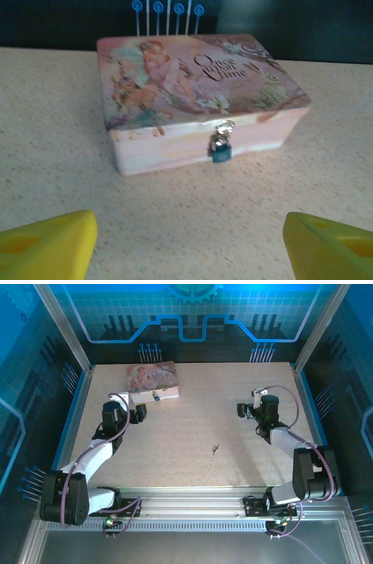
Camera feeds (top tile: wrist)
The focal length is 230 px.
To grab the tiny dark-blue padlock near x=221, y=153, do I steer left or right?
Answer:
right
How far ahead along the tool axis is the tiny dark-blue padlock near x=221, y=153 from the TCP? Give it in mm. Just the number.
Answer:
166
